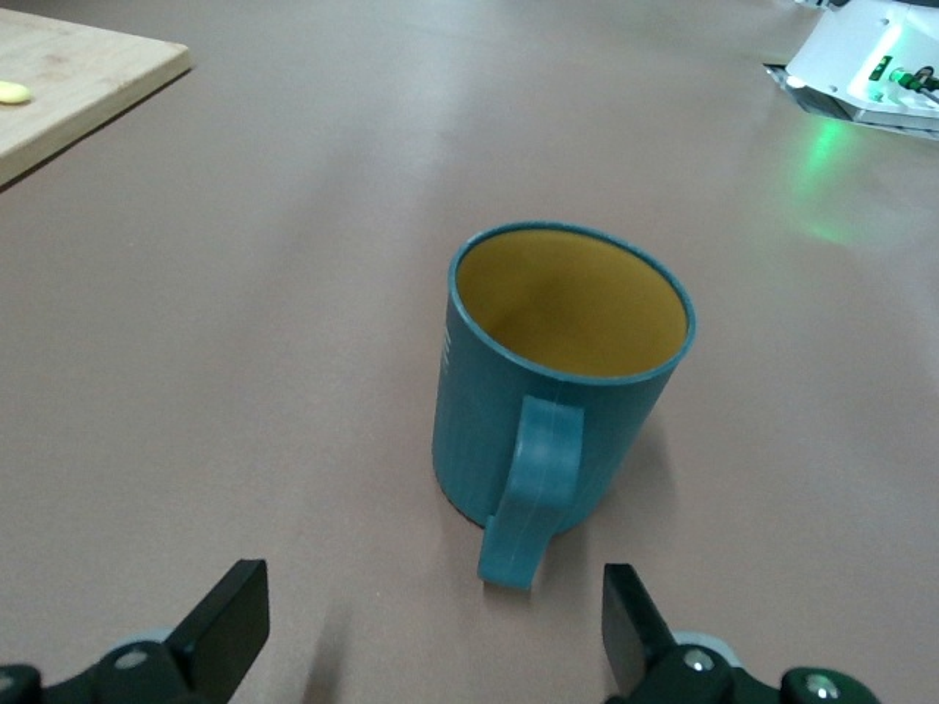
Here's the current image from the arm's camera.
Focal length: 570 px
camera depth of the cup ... 23.3 cm
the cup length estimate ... 11.6 cm
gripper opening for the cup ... 6.9 cm
